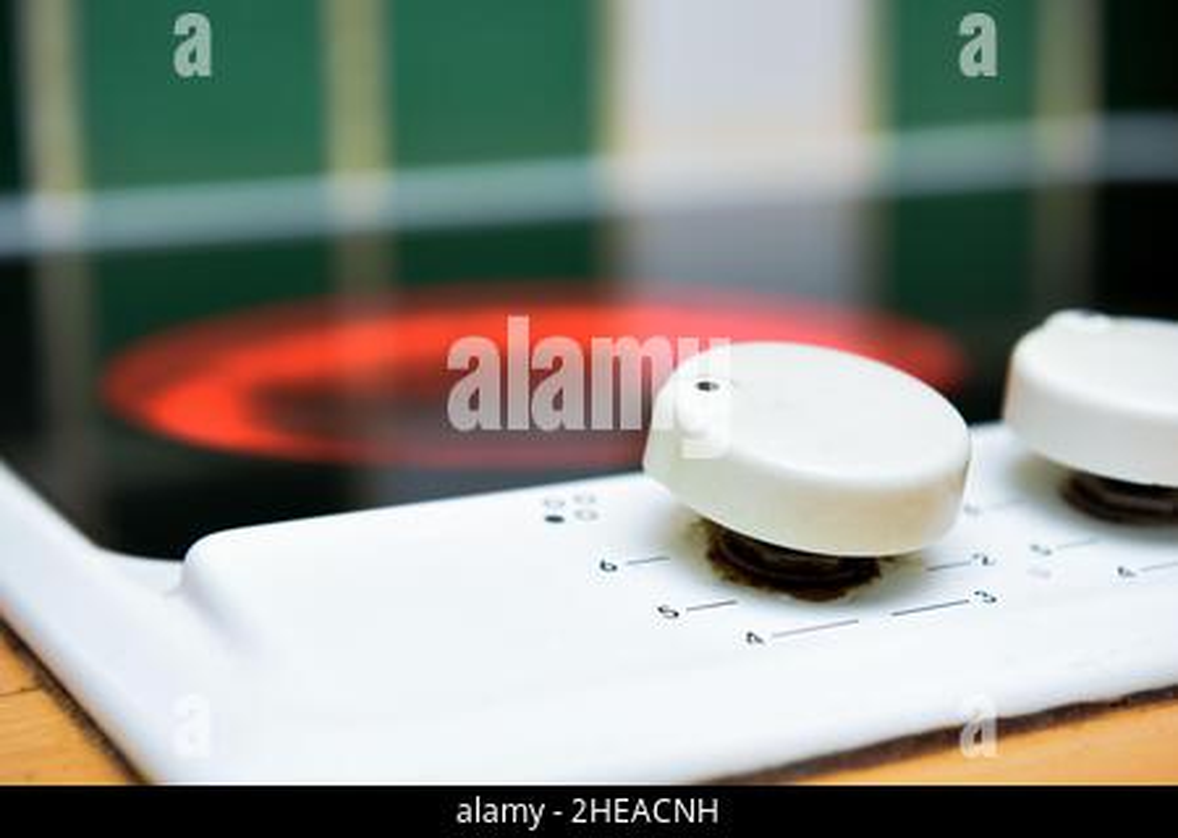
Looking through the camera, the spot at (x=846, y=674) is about thirty-six centimetres away.
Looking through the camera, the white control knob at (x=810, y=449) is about thirty-six centimetres away.
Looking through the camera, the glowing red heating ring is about fifty-six centimetres away.
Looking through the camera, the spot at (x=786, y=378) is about thirty-seven centimetres away.
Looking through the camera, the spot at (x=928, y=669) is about thirty-six centimetres away.
